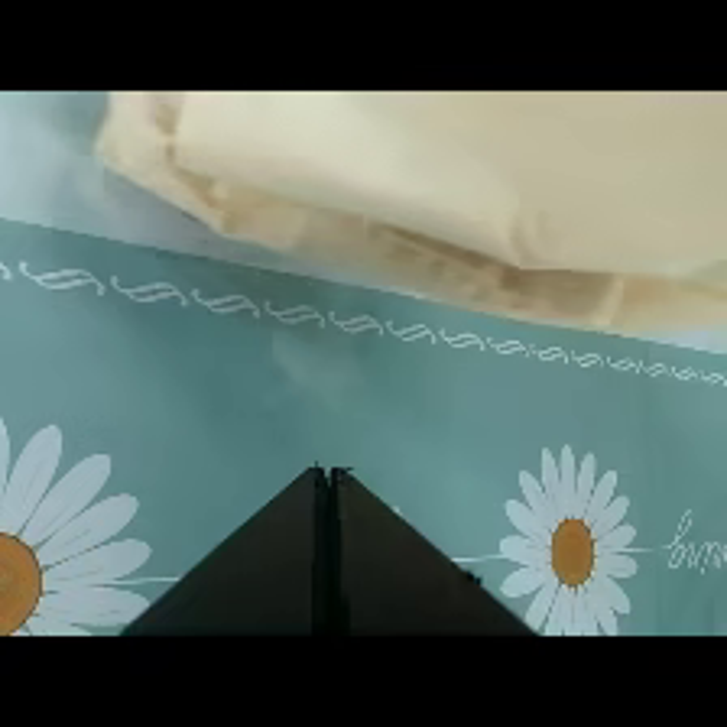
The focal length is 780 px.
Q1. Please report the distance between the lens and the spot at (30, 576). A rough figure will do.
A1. 28 centimetres

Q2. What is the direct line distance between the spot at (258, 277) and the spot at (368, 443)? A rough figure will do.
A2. 9 centimetres

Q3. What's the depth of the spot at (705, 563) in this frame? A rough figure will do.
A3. 52 centimetres

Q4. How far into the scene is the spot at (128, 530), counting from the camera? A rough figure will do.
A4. 30 centimetres

